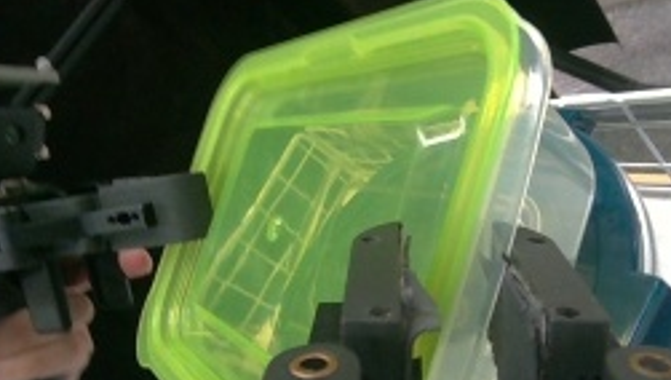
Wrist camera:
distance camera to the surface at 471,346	0.09 m
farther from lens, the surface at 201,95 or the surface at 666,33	the surface at 666,33
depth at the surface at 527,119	0.09 m
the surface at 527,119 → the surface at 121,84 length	1.16 m
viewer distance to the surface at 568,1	1.34 m
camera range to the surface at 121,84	1.15 m
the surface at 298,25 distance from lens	1.40 m
